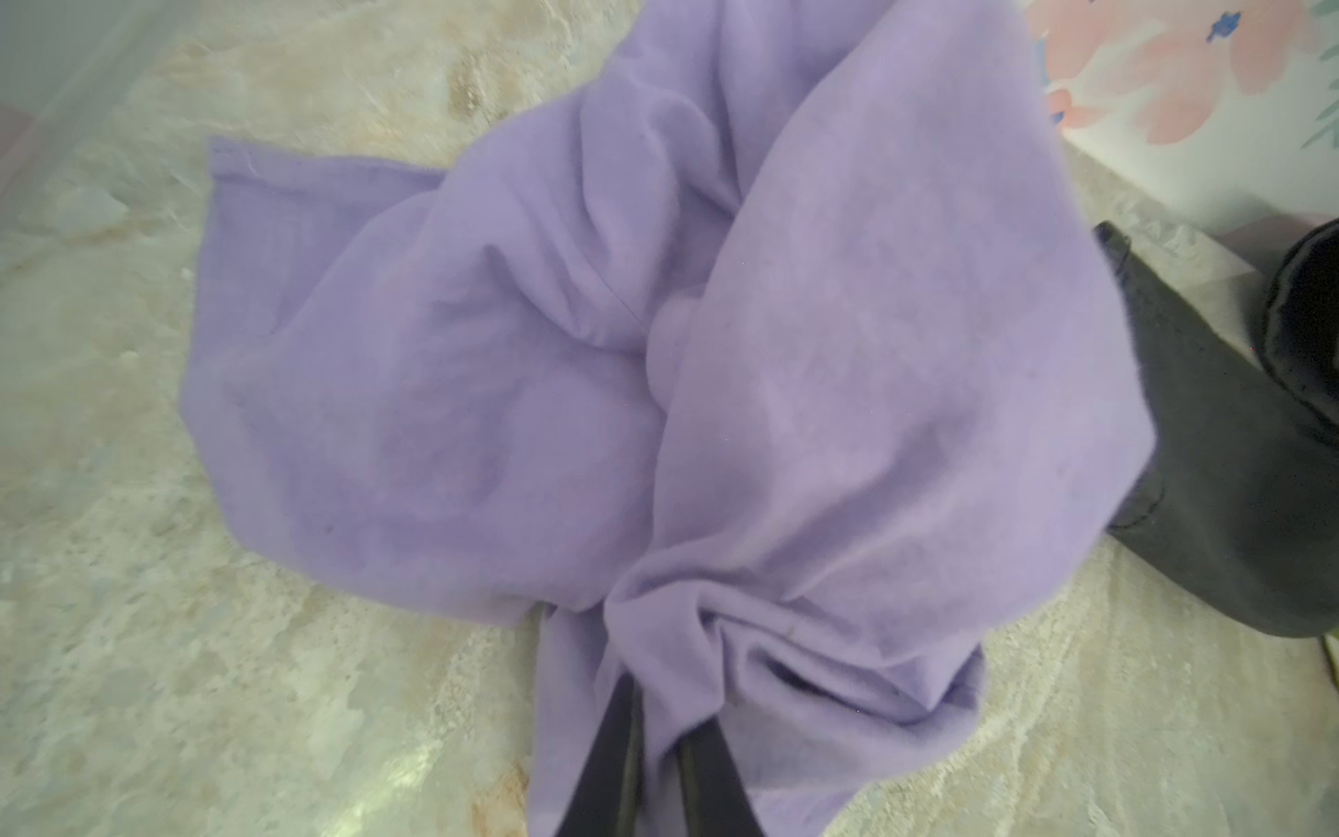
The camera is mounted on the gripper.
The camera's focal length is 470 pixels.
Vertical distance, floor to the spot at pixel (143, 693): 0.0 centimeters.
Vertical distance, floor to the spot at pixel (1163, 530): 3.3 centimeters.
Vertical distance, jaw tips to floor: 7.0 centimeters.
